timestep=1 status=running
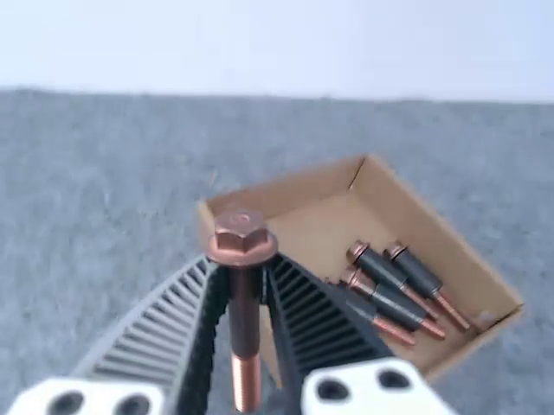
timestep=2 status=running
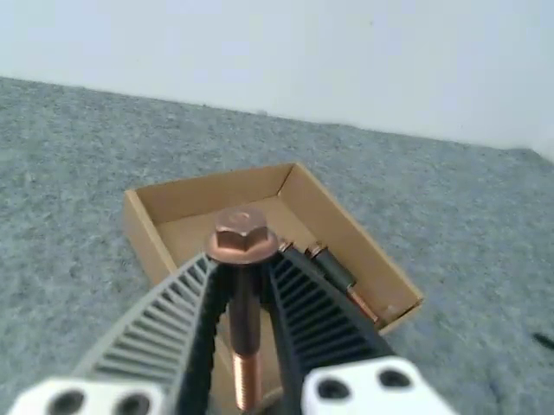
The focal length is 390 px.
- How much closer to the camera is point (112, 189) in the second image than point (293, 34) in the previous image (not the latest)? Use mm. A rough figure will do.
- 90 millimetres.
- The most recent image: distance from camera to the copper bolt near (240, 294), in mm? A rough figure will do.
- 117 millimetres.
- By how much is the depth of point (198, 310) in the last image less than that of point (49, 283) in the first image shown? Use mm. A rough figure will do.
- 151 millimetres.
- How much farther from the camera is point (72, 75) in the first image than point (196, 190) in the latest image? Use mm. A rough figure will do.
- 85 millimetres.
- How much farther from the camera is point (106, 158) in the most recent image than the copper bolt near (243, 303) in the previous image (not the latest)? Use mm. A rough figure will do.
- 217 millimetres.
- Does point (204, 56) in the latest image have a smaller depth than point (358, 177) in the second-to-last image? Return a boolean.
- False
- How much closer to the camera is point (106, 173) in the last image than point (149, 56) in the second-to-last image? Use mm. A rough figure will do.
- 64 millimetres.
